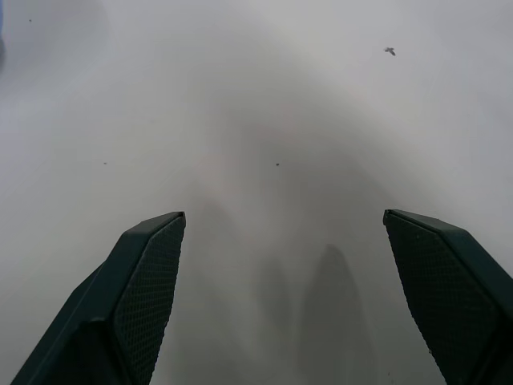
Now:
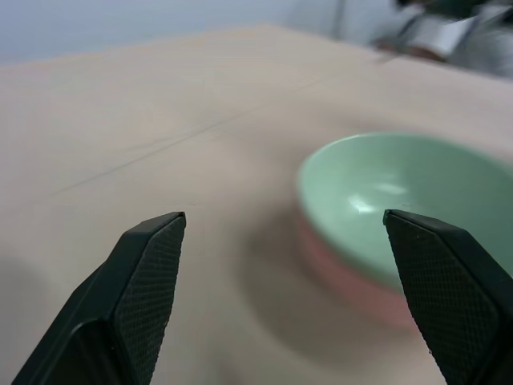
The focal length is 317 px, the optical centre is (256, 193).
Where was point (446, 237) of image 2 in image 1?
on the gripper
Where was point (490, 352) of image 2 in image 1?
on the gripper
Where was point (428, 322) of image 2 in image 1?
on the gripper
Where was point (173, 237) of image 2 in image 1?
on the gripper
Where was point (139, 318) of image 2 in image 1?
on the gripper
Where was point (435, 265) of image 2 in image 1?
on the gripper
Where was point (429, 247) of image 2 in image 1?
on the gripper
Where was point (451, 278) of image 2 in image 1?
on the gripper
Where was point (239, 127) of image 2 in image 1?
out of view
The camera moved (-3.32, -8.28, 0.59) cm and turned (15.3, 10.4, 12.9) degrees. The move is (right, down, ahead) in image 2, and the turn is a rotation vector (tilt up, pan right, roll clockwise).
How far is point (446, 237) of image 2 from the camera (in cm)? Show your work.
Same point in image 1: it moves with the camera, so can't triangulate
Depth by eye ≈ 7.3 cm
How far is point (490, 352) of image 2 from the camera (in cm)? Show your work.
Same point in image 1: it moves with the camera, so can't triangulate
Depth by eye ≈ 5.8 cm
